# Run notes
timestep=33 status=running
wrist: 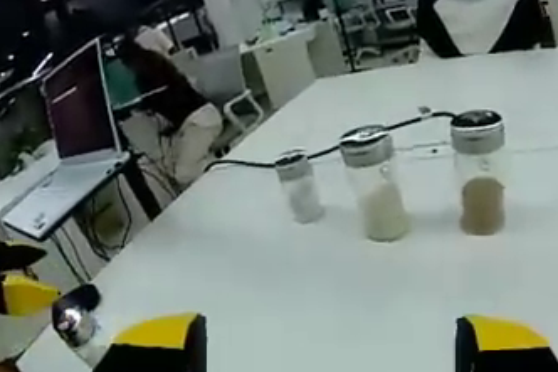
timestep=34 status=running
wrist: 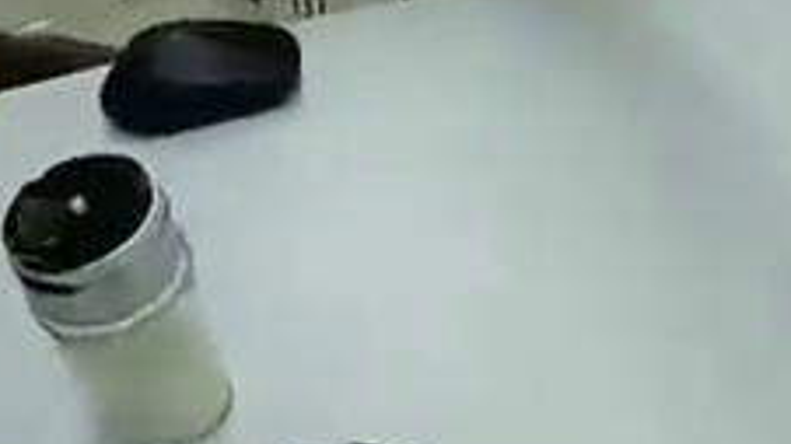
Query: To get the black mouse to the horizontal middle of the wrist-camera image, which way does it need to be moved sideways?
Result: right
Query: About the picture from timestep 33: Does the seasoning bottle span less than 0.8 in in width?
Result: no
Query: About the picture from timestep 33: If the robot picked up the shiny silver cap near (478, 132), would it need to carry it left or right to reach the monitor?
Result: left
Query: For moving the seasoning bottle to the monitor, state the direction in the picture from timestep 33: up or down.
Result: up
